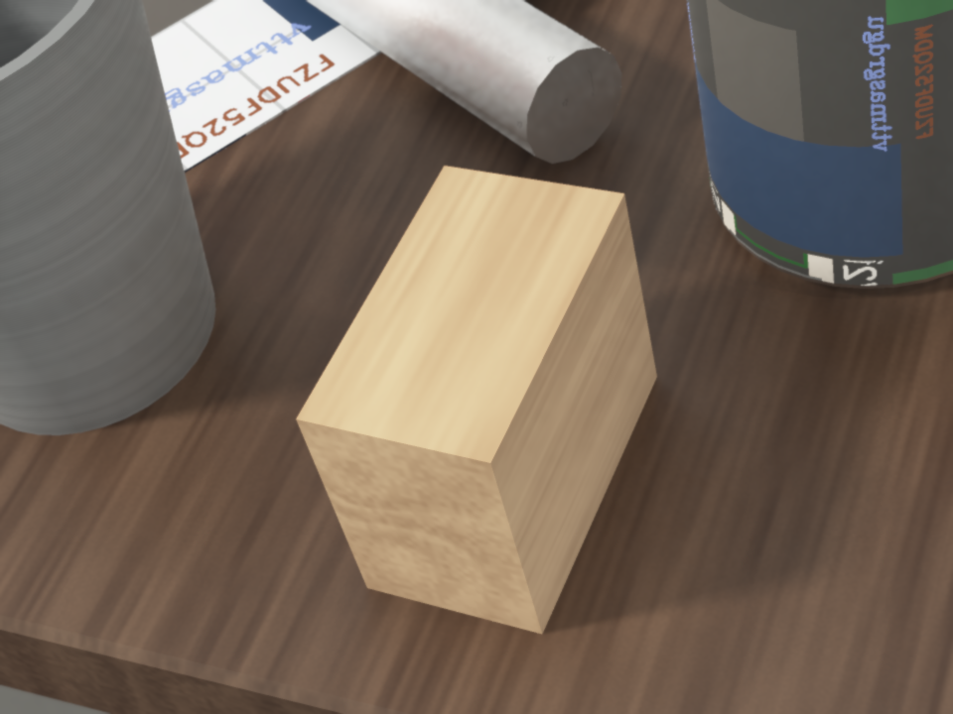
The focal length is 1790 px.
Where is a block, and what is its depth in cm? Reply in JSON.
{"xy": [485, 395], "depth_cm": 28.3}
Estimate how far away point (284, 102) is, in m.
0.418
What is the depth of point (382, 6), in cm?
40.0
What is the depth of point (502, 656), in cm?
30.8
